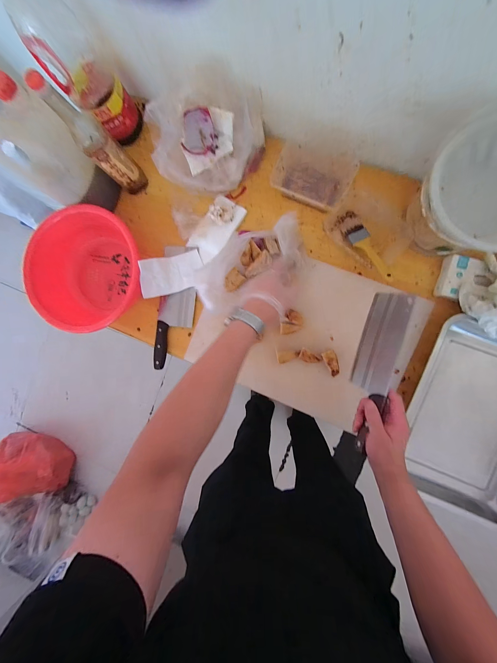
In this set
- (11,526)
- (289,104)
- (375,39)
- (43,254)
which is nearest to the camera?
(375,39)

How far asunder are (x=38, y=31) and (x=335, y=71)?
0.524 meters

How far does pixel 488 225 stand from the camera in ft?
1.308

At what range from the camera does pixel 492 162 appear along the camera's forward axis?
0.392 meters

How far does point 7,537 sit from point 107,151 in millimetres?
1836

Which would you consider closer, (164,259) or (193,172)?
(193,172)

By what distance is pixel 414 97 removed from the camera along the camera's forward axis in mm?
395

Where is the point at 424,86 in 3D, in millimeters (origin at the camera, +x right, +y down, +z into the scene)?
(276, -384, 372)

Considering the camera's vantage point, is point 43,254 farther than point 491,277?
Yes

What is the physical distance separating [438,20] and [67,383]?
76.49 inches

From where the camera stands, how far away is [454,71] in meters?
0.340

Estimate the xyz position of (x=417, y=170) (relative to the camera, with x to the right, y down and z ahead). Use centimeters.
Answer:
(35.7, -34.0, 49.9)

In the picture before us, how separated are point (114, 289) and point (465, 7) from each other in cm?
77.4

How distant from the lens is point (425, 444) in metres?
0.570

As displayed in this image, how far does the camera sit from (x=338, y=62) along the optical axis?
1.266 ft

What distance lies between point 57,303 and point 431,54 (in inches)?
33.25

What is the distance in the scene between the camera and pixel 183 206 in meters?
0.621

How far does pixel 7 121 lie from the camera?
415 millimetres

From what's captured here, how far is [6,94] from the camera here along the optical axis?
40.2cm

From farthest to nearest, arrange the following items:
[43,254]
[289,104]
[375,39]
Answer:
[43,254]
[289,104]
[375,39]

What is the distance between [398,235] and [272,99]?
0.392m

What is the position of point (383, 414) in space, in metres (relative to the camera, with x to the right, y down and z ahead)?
(0.238, 0.147, 0.417)
